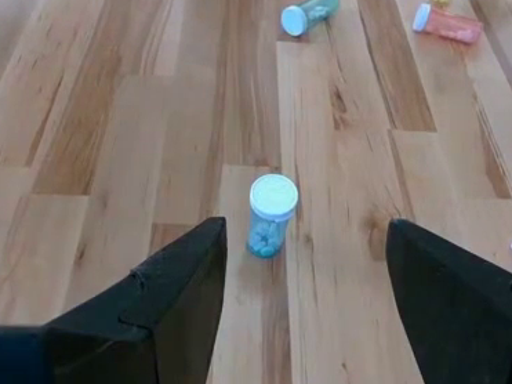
With respect to the fingers, the teal bottle at pixel <272, 214> is located on the left.
